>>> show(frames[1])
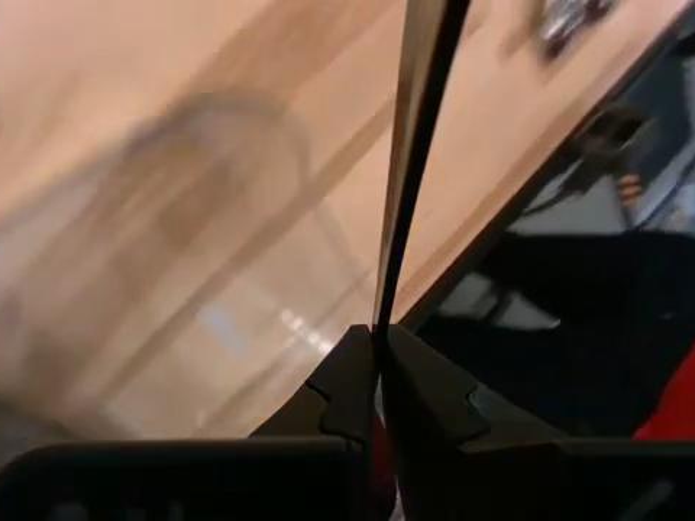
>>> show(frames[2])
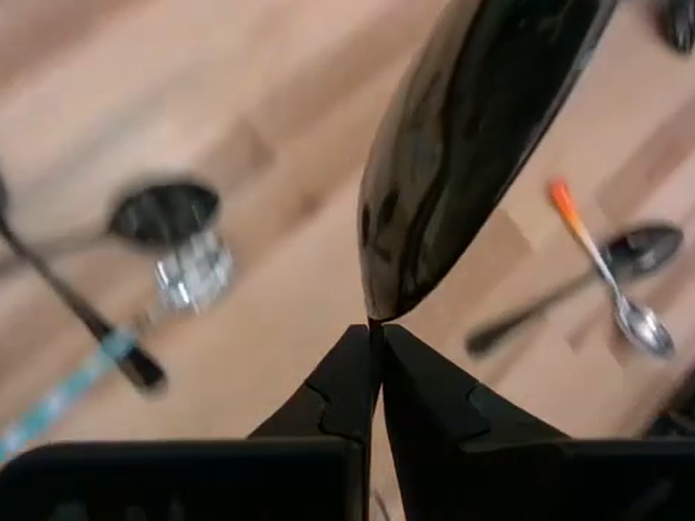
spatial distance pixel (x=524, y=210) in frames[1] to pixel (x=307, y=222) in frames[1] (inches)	8.1
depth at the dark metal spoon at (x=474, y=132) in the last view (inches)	2.8
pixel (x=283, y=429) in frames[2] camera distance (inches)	2.4
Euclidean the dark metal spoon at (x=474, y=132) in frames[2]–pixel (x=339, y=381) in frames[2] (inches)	1.7
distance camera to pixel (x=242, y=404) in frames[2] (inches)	12.2
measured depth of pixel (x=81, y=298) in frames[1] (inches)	9.8
